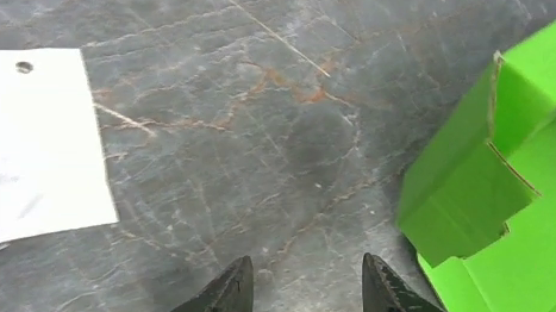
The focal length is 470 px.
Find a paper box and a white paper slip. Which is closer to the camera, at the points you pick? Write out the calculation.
Paper box: pixel (532, 232), depth ≈ 24.4 cm
White paper slip: pixel (35, 143), depth ≈ 18.4 cm
Comparison: 18.4 < 24.4
Answer: white paper slip
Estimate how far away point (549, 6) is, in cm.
28.8
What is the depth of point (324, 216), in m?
0.21
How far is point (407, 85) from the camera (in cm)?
24.4
